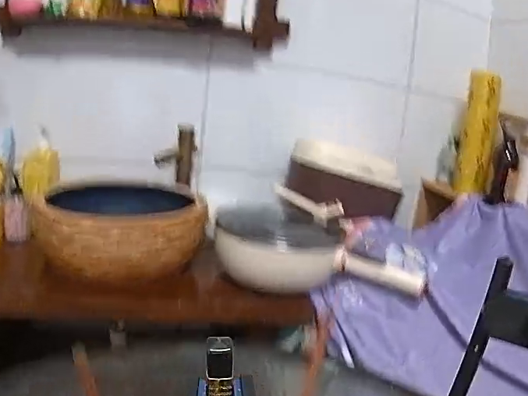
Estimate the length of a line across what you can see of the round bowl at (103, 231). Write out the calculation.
Real size ≈ 35.5 cm
Edges: (32, 233), (203, 233)
Size in the image = 203 - 32 = 171 px
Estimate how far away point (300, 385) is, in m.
0.690
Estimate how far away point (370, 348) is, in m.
0.919
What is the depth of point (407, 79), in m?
1.283
